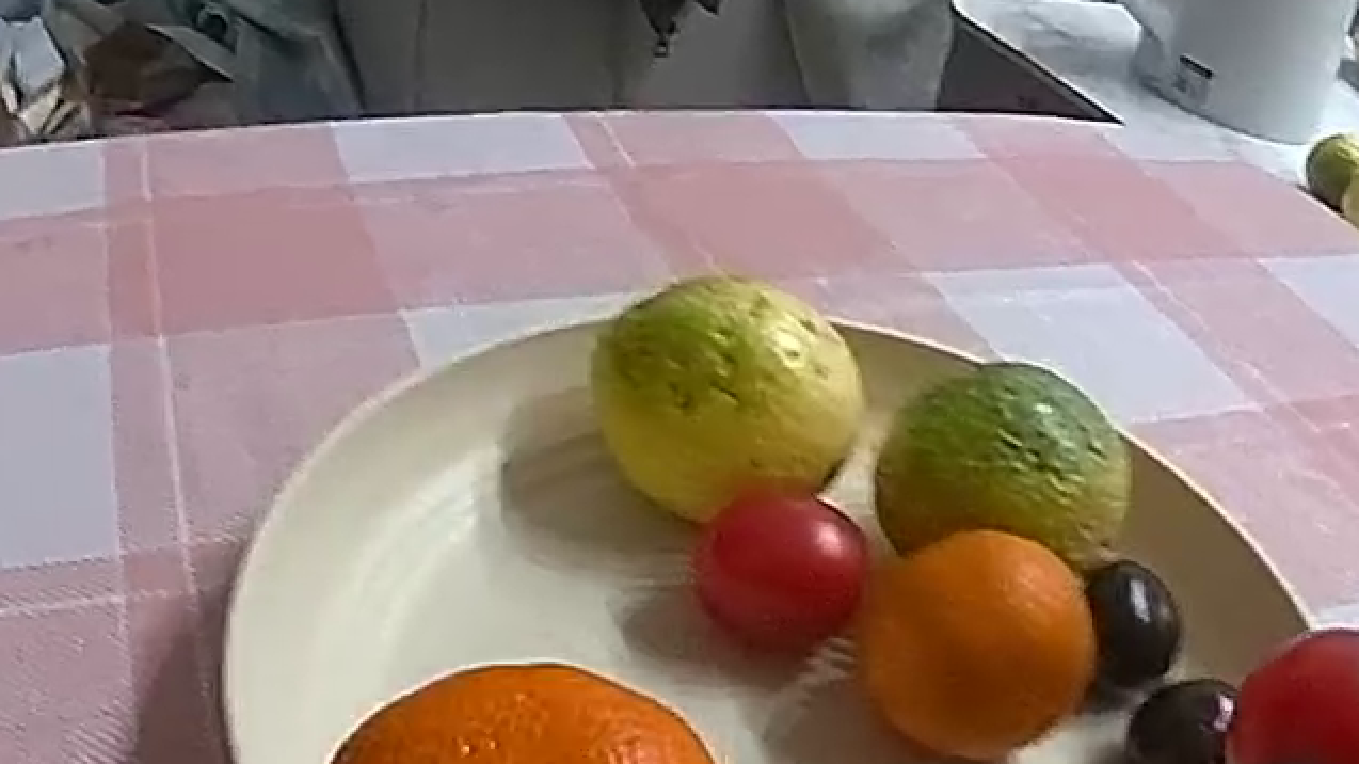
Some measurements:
**Question:** From the camera's perspective, is 'to the left of the green fruit at (999, 447)' a wrong description of where the yellow-green fruit at (726, 389) is?
**Answer:** No.

**Question:** Does nudging the green fruit at (999, 447) toward the left edge of the picture mean closing in on the yellow-green fruit at (726, 389) sideways?
**Answer:** Yes.

**Question:** Suppose the left side of the image were blacked out. Would the part of the plate at (466, 523) be hidden?
**Answer:** Yes.

